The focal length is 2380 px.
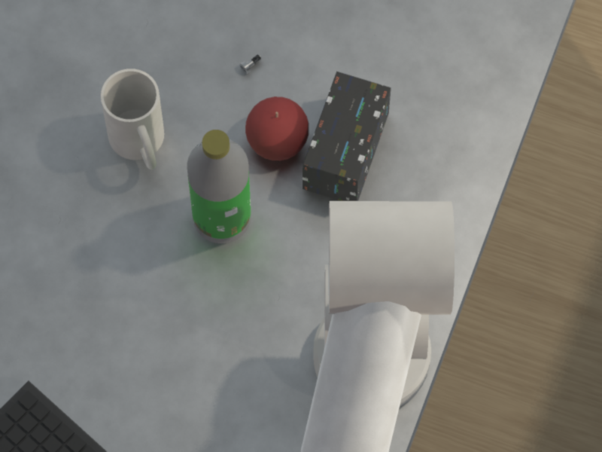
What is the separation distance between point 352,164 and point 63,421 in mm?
438

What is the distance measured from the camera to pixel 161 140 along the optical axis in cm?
280.1

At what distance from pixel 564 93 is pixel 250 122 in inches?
38.37

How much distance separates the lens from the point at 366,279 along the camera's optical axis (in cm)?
209.2

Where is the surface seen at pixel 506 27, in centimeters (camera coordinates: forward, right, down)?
(286.6, 24.7, -23.9)

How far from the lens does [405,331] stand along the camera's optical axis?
6.966 feet

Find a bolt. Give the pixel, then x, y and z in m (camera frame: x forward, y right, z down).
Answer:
(249, 63), at (2.836, -0.061, -0.193)

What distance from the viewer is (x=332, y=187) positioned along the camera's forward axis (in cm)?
275.2

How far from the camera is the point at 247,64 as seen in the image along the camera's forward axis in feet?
9.289

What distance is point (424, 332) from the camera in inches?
99.19

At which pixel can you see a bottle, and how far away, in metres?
(219, 187), 2.617 metres

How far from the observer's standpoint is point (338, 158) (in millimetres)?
2723

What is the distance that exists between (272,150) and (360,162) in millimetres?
106

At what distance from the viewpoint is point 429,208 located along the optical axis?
211.4cm

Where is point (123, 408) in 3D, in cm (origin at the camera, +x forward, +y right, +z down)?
(269.1, -20.1, 20.6)

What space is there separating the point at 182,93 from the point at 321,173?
0.221 metres
